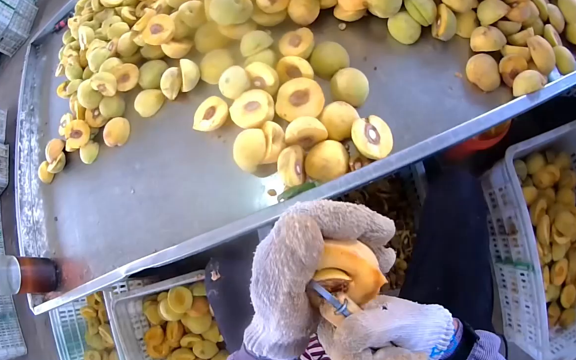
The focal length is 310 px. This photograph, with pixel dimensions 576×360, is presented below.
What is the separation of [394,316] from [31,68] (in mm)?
1362

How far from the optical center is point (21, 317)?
114.5 centimetres

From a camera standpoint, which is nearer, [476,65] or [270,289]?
[270,289]

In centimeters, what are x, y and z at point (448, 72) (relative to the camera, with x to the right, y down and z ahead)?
(28.4, -19.1, 45.8)

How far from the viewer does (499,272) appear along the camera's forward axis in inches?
27.31

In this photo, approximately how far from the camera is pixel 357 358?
183mm

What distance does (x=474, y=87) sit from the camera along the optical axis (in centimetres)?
43.9

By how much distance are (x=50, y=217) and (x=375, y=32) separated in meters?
0.900

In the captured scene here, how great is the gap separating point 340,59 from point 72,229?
700 mm

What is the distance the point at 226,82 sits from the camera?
20.09 inches

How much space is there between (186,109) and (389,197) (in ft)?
1.663

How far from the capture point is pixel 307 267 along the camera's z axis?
187mm

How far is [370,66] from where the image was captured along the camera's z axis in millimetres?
499

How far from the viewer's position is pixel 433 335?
0.208 metres

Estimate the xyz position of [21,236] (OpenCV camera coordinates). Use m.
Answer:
(-0.740, 0.143, 0.597)

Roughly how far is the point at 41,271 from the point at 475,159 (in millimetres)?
1169

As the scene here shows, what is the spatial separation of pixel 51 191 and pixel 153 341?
512mm

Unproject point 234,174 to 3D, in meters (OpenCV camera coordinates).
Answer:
(-0.095, -0.011, 0.535)

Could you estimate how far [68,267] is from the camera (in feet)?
1.927
